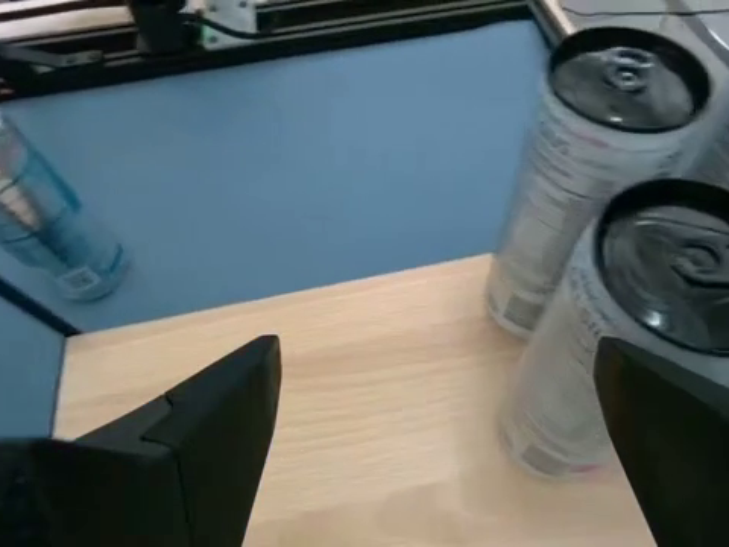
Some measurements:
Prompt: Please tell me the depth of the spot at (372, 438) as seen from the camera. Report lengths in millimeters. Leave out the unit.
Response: 257

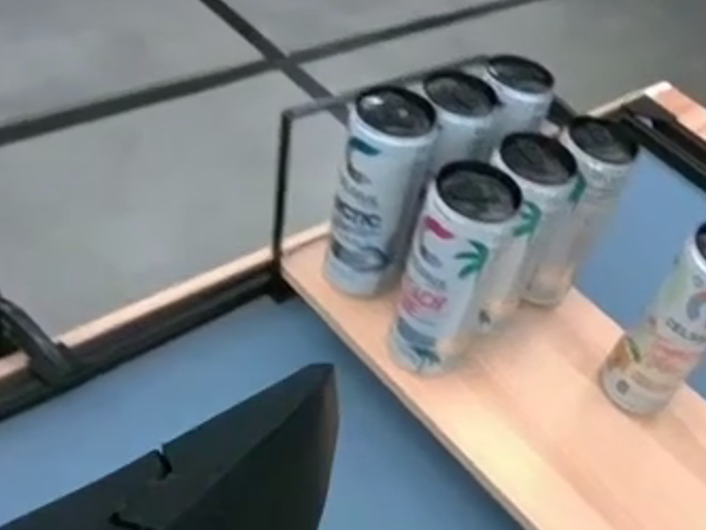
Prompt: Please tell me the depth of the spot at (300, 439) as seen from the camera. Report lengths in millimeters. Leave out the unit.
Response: 91

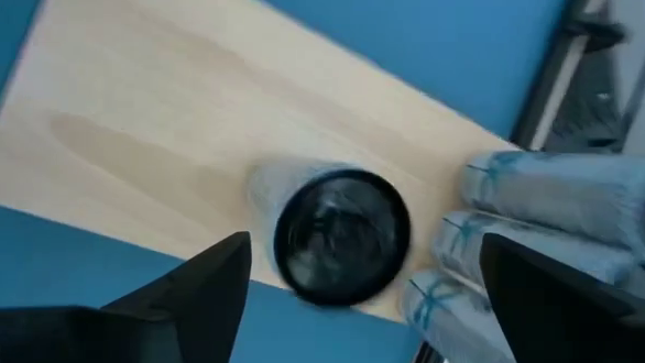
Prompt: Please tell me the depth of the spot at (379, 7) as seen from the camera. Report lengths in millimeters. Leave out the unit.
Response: 326

